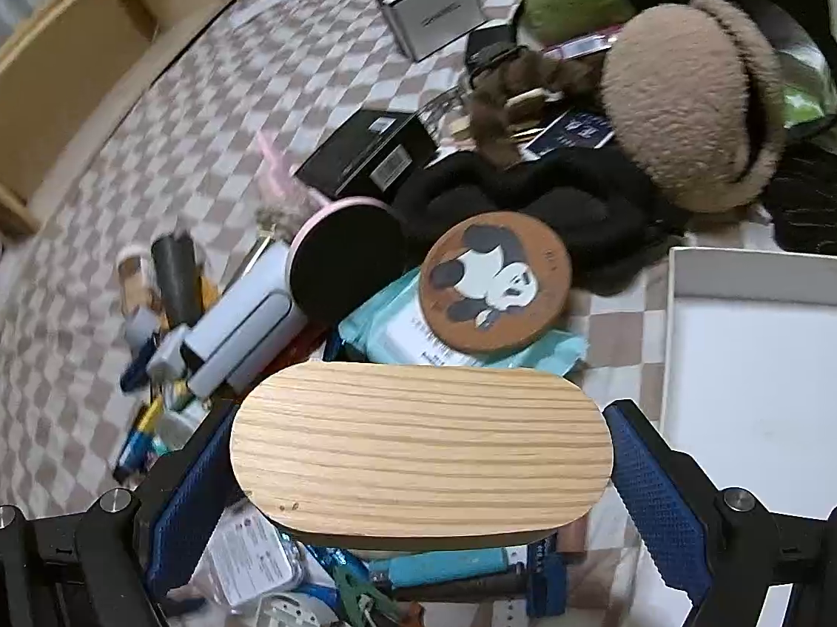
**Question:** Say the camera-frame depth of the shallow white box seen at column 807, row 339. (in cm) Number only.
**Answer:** 22.3

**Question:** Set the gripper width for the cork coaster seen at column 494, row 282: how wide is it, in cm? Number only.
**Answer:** 9.6

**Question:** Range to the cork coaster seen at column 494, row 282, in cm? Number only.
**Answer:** 27.5

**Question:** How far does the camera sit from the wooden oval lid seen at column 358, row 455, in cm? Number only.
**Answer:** 9.2

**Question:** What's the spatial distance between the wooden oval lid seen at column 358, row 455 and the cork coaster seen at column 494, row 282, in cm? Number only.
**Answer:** 19.4

